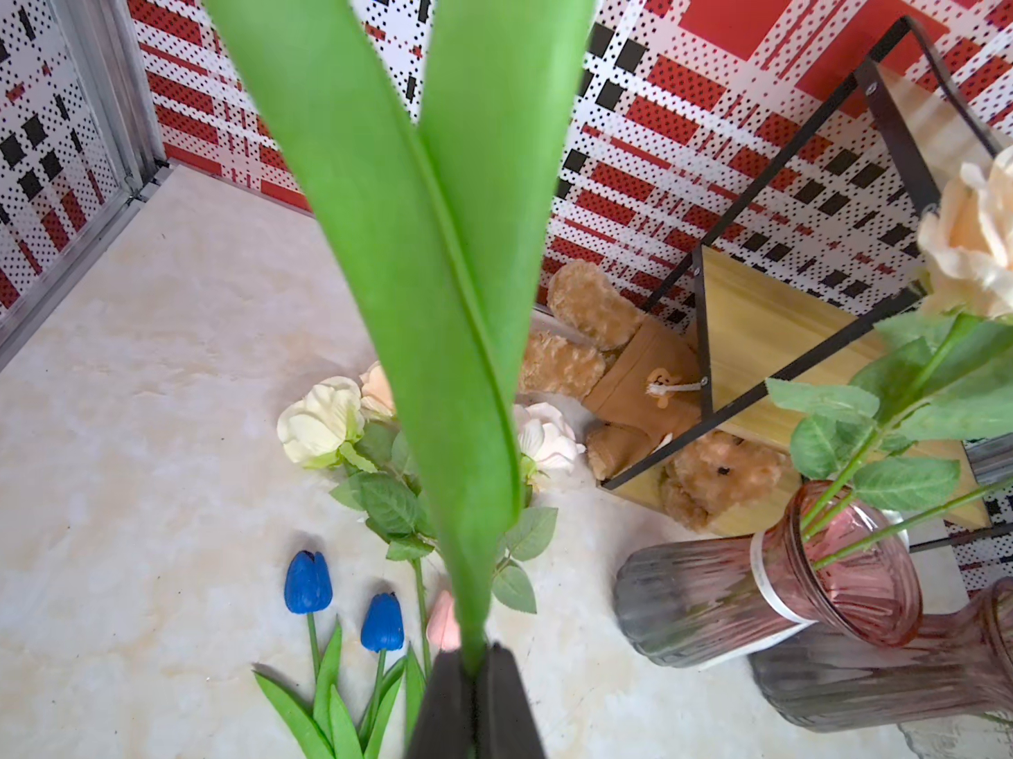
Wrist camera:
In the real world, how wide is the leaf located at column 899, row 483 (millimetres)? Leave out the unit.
30

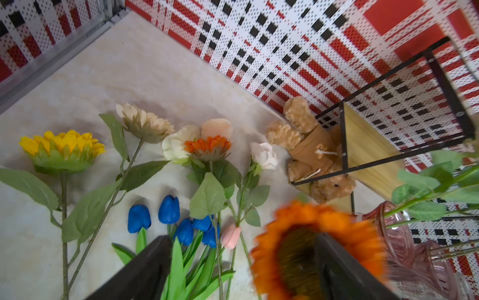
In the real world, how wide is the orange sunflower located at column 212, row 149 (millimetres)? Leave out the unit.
41

